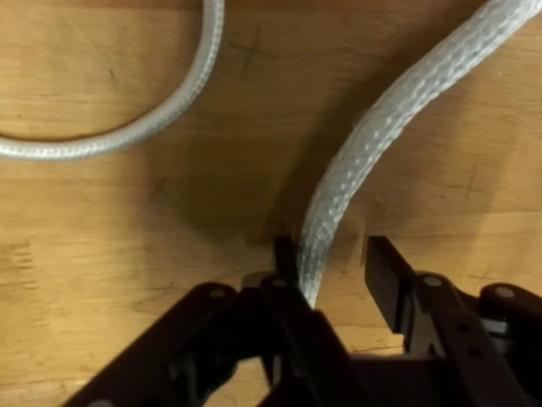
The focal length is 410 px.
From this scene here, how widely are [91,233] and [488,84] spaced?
156 mm

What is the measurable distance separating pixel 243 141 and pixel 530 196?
12.7 centimetres

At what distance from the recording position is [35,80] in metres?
0.125

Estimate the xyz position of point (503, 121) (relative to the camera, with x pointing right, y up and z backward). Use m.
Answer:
(0.089, 0.031, -0.162)

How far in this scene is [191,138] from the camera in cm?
14.3

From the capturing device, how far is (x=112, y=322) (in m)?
0.173

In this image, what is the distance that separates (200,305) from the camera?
11.2cm

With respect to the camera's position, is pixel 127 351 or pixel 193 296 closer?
pixel 127 351

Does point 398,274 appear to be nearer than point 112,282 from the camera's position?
Yes

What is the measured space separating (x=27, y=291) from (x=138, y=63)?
100mm

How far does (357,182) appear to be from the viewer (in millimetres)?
150

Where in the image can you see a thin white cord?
(62,149)

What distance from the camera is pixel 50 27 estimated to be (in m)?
0.120

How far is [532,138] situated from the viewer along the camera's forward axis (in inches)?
6.60

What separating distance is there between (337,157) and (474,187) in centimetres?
6.5

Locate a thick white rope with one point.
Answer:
(349,164)

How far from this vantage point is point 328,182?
0.497ft

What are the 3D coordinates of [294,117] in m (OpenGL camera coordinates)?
(0.008, 0.030, -0.146)

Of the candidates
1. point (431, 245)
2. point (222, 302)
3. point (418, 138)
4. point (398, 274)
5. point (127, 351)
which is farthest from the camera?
point (431, 245)
